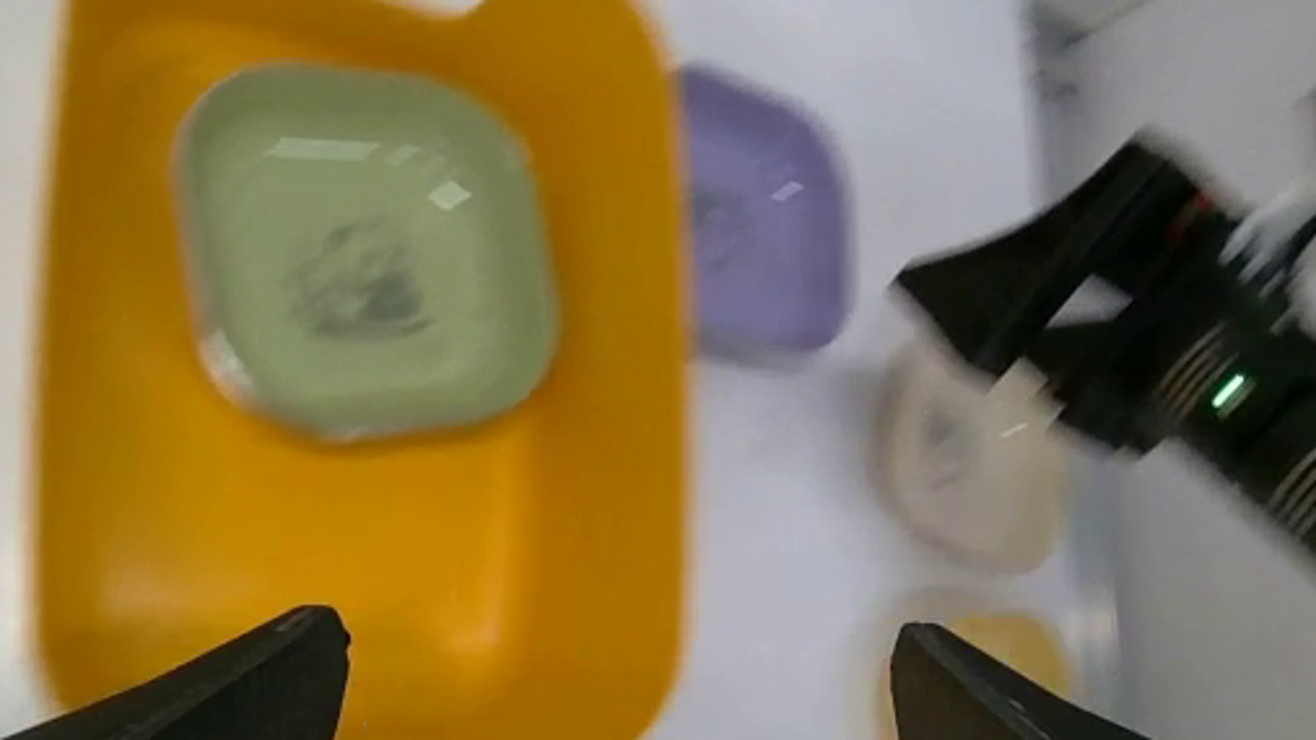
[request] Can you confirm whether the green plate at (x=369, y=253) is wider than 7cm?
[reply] yes
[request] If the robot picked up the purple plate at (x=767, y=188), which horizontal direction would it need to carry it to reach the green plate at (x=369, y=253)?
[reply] left
